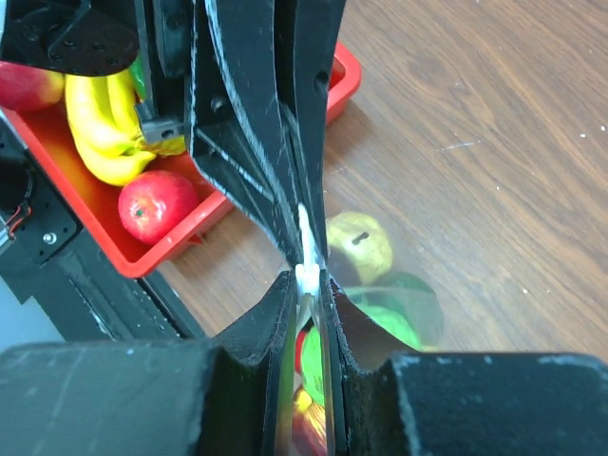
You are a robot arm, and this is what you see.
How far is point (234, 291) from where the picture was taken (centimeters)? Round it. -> Approximately 41cm.
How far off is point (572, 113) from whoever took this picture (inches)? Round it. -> Depth: 15in.
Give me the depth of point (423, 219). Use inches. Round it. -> Maybe 15in.
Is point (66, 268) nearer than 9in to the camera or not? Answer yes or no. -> no
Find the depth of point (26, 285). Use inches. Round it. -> Roughly 17in.
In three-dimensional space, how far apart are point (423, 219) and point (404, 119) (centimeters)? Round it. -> It's about 11cm.
